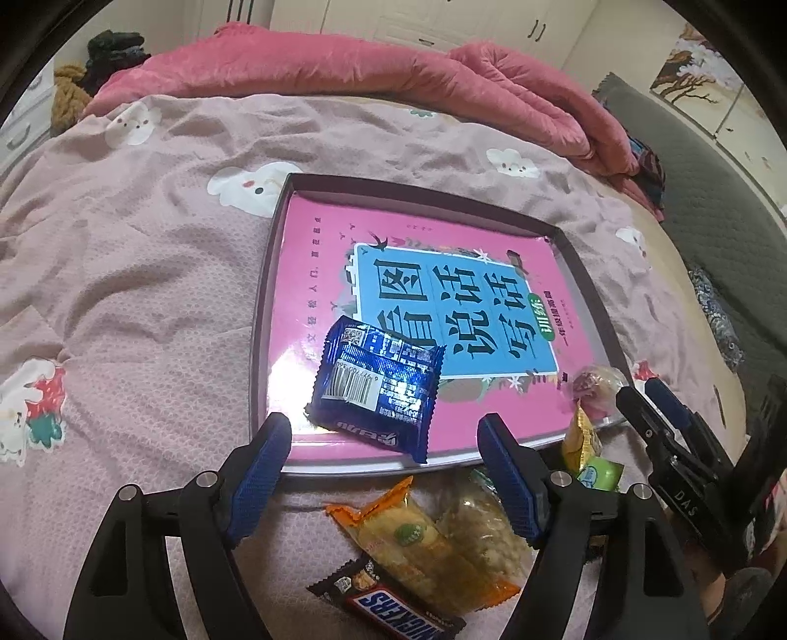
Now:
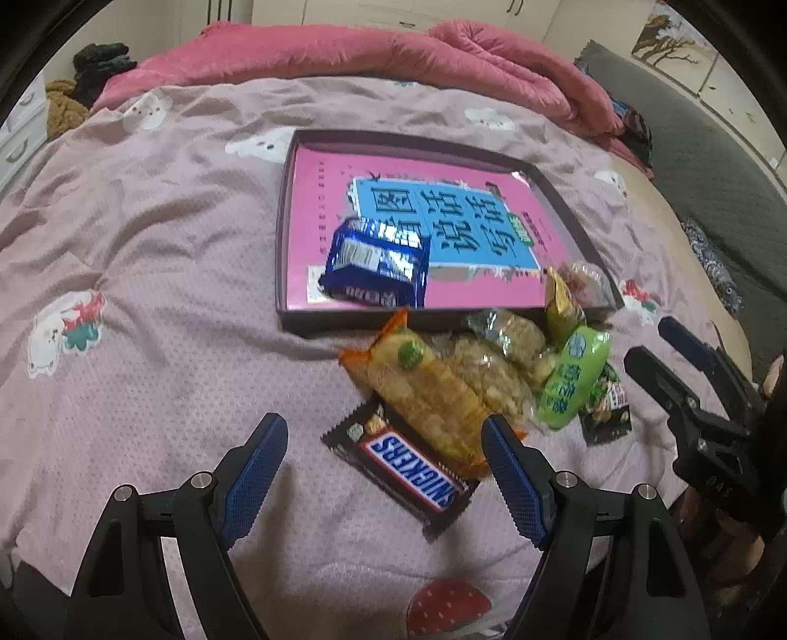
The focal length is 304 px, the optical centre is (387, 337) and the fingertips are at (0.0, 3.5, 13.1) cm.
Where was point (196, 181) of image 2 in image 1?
[164, 237]
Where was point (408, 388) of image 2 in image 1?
[402, 558]
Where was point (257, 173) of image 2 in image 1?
[238, 234]
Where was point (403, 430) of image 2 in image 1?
[392, 587]
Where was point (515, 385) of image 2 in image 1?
[516, 547]
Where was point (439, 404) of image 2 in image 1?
[434, 573]
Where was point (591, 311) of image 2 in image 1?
[606, 428]
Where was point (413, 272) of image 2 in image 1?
[420, 409]
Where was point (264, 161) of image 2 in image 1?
[248, 215]
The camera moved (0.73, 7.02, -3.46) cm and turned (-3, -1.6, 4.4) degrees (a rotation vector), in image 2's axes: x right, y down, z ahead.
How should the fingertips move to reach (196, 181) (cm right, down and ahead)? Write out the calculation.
Match in image 1: (164, 237)
Lens distortion: too large to triangulate
Estimated depth ≈ 20.8 cm
Right of the camera ≈ -17.3 cm
Down from the camera ≈ -14.1 cm
From the fingertips = (right, down, depth) − fingertips = (-17.3, -14.1, 20.8) − (0.0, 3.5, 13.1) = (-17.3, -17.6, 7.7) cm
Between the fingers? no
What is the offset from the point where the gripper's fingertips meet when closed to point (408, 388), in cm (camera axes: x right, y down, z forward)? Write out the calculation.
Match in image 1: (402, 558)
Lens distortion: too large to triangulate
Estimated depth ≈ 15.4 cm
Right of the camera = (x − centre x) × depth / focal length = (408 − 387) × 15.4 / 304 = 1.1 cm
Down from the camera = (y − centre y) × depth / focal length = (388 − 337) × 15.4 / 304 = 2.6 cm
From the fingertips = (right, down, depth) − fingertips = (1.1, 2.6, 15.4) − (0.0, 3.5, 13.1) = (1.1, -0.9, 2.3) cm
Between the fingers? no
